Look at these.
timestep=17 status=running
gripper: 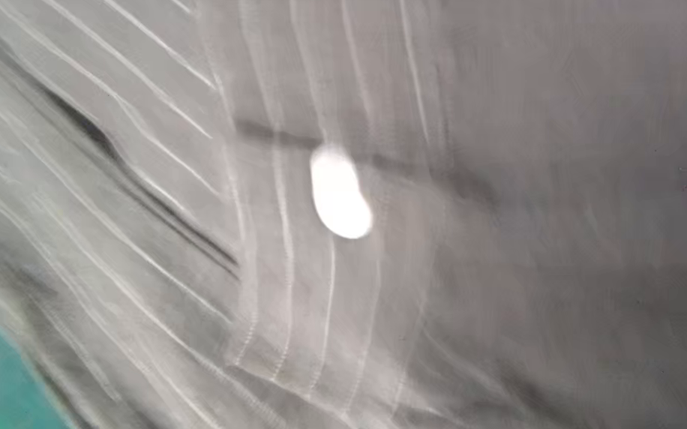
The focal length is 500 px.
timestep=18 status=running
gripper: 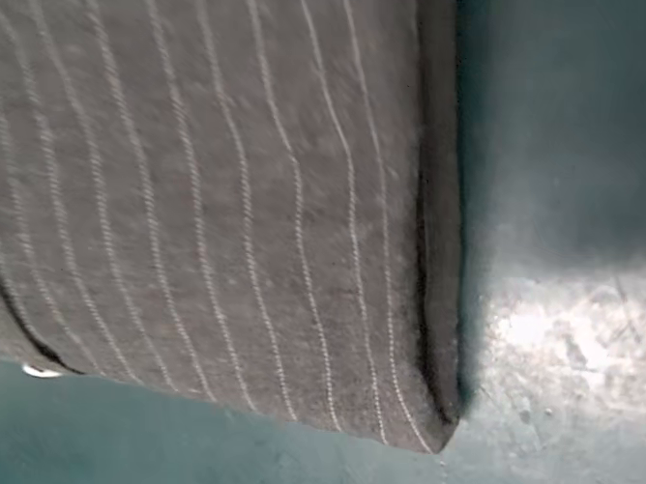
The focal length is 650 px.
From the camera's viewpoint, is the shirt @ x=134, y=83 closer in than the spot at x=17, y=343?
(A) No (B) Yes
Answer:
B
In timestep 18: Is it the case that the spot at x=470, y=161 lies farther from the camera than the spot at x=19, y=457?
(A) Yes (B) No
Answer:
B
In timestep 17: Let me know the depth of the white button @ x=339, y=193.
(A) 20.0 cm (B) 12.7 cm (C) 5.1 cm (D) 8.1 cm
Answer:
B
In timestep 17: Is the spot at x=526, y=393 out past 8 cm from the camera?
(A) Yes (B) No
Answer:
A
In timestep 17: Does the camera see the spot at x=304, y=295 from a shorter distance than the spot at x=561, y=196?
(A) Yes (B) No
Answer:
B
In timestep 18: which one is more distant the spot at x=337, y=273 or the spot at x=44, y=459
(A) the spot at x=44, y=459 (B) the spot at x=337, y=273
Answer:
A
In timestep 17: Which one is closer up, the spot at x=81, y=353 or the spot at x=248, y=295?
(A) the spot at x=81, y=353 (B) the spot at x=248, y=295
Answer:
B
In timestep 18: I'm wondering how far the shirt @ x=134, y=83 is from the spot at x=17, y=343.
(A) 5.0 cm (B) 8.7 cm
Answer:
B
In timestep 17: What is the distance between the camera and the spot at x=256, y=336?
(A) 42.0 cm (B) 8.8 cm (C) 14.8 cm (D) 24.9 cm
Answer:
C
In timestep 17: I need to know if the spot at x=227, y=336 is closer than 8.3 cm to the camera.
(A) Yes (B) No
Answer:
B
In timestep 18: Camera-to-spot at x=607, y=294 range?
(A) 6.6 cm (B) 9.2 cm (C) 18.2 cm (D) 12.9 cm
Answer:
D
